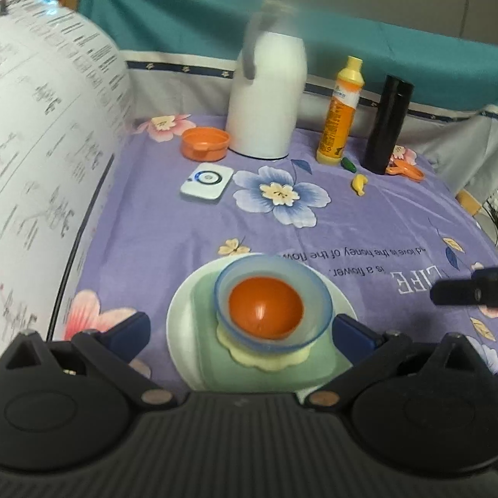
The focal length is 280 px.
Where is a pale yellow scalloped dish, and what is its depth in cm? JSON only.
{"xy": [267, 362], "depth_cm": 22.5}
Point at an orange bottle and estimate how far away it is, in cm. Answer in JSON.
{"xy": [338, 115], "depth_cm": 48.8}
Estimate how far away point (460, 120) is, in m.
0.563
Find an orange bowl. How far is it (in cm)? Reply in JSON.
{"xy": [265, 308], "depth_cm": 25.2}
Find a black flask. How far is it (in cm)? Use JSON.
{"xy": [388, 126], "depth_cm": 51.4}
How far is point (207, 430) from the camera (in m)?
0.050
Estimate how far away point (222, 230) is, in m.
0.370
